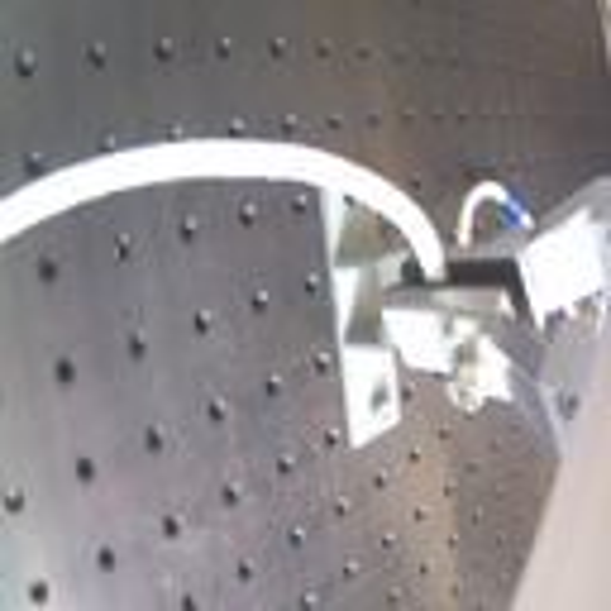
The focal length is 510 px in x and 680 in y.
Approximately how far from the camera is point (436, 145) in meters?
0.25

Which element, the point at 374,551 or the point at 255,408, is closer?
the point at 255,408

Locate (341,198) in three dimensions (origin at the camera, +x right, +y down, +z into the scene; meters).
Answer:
(0.016, -0.035, 0.210)

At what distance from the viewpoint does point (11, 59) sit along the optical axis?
13.4 cm

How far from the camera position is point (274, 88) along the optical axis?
19.3 centimetres

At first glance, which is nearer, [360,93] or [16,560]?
[16,560]

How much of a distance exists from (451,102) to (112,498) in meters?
0.22

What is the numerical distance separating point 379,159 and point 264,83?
6.4cm

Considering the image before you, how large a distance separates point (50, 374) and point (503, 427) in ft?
0.84

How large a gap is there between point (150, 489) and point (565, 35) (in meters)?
0.41

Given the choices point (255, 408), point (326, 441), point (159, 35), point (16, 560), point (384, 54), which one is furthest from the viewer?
point (384, 54)

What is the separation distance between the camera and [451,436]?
0.26 metres

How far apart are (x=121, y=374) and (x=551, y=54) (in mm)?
357

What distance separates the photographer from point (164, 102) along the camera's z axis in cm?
16.6

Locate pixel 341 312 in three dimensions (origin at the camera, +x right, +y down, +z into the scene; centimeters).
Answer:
(1.6, 0.1, 21.1)

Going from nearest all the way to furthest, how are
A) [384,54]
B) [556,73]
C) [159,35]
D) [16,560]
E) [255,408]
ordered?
[16,560] < [159,35] < [255,408] < [384,54] < [556,73]

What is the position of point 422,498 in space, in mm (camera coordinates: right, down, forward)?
(61, 72, 247)

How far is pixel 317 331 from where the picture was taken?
0.674 ft

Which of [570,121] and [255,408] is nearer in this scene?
[255,408]

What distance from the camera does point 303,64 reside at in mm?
202

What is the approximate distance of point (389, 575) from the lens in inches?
9.15

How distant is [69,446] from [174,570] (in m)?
0.05

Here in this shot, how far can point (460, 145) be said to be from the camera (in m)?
0.27
